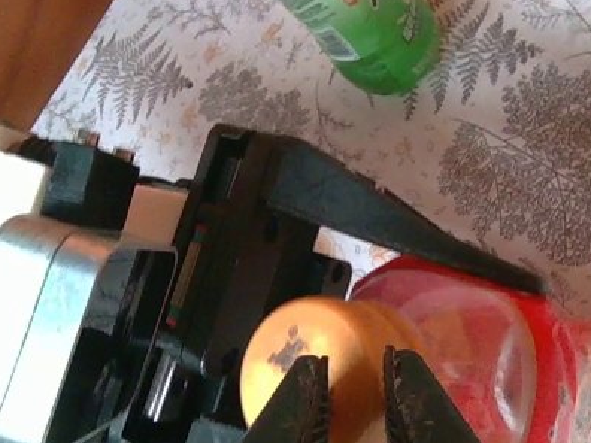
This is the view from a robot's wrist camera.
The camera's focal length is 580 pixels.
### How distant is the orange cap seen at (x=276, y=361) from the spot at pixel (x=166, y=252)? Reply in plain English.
Approximately 0.050 m.

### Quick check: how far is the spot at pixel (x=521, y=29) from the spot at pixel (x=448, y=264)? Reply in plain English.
Roughly 0.243 m.

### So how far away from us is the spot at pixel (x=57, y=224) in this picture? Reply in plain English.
It's about 0.114 m away.

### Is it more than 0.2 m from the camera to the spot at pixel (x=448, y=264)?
No.

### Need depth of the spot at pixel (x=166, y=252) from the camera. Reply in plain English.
Depth: 0.141 m.

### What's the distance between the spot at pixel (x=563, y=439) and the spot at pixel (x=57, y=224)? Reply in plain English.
approx 0.125 m

